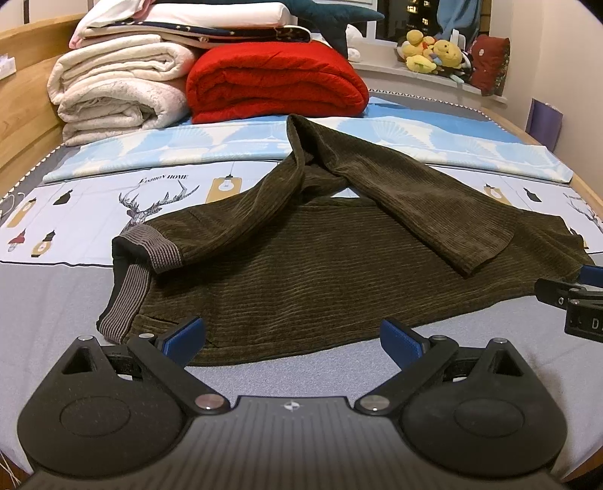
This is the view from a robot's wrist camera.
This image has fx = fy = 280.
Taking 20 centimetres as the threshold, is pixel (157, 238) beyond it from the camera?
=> Yes
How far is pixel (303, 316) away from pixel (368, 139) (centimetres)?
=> It comes to 58 centimetres.
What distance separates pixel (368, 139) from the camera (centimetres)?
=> Around 71 centimetres.
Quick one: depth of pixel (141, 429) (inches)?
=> It's roughly 2 inches from the lens.
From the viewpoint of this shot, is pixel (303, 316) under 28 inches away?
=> Yes
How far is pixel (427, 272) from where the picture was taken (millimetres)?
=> Roughly 363 millimetres from the viewpoint.
